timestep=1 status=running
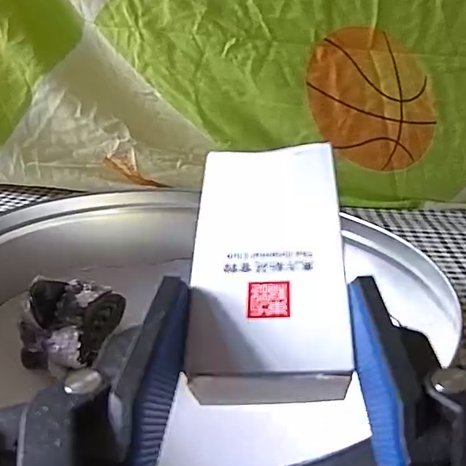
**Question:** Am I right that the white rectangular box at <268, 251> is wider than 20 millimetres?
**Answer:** yes

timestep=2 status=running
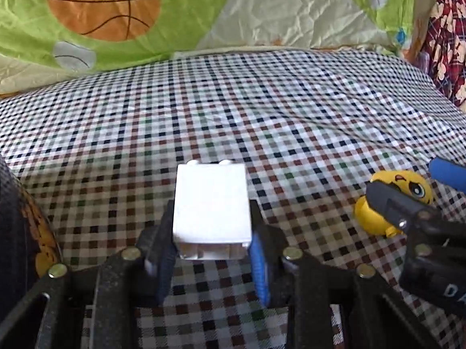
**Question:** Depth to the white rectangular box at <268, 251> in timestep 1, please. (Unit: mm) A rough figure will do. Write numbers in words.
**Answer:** one hundred twenty-seven millimetres

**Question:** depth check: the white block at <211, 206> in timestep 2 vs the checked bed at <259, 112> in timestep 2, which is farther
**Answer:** the checked bed

